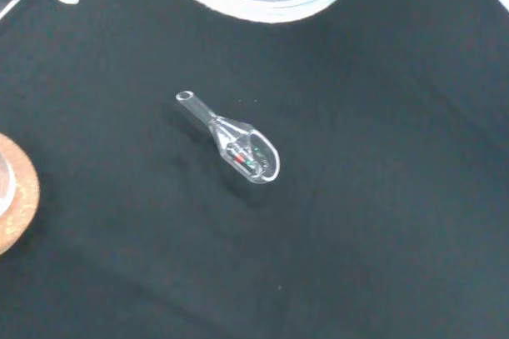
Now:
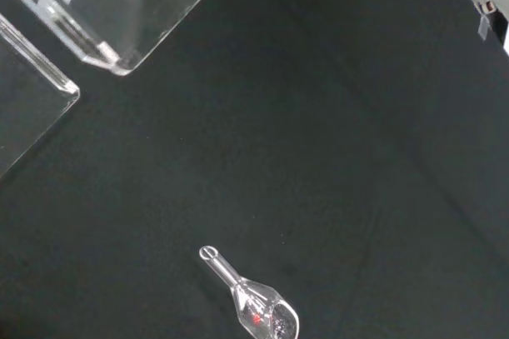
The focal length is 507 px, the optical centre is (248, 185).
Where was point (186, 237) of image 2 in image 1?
[161, 87]
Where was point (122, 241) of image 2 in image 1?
[104, 86]
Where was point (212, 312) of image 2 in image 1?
[195, 148]
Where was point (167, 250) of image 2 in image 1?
[145, 96]
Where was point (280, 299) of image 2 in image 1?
[254, 131]
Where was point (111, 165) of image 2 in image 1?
[83, 25]
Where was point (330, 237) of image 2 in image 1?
[298, 96]
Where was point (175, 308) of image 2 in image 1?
[161, 142]
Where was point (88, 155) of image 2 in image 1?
[62, 16]
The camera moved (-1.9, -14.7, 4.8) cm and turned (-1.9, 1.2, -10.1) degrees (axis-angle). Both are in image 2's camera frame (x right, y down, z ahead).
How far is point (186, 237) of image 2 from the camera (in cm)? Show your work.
Same point in image 1: (161, 87)
Lens distortion: small
Without the rotation = (161, 87) rotated by (1.9, -1.2, 10.1) degrees = (170, 54)
Parallax in y = 54 - 237 = -183 px
Pixels from centre = 54 - 185 = -131 px
Depth = (focal length · move down - pixels from centre · move ahead) / parallax = (507 · (-14.7) - (-131) · 4.8) / (-183) = (-7452.9 - (-628.8)) / (-183) = -6824.1 / (-183) = 37.3 cm
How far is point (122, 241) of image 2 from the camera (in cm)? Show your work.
Same point in image 1: (104, 86)
Lens distortion: small
Without the rotation = (104, 86) rotated by (1.9, -1.2, 10.1) degrees = (113, 43)
Parallax in y = 43 - 241 = -198 px
Pixels from centre = 43 - 185 = -142 px
Depth = (focal length · move down - pixels from centre · move ahead) / parallax = (507 · (-14.7) - (-142) · 4.8) / (-198) = (-7452.9 - (-681.6)) / (-198) = -6771.3 / (-198) = 34.2 cm
